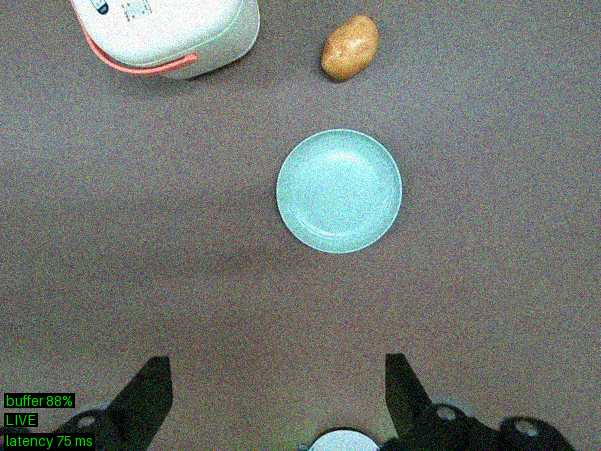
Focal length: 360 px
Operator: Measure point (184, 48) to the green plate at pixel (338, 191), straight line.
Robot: 29.8 cm
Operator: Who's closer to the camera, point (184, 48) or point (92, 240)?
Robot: point (184, 48)
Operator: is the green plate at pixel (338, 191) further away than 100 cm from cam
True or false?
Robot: false
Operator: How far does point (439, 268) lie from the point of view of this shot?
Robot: 61.6 cm
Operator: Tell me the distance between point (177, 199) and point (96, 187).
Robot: 14.3 cm
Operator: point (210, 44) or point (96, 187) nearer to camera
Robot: point (210, 44)
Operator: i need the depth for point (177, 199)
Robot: 61.4 cm
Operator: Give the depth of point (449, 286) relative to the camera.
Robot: 62.2 cm
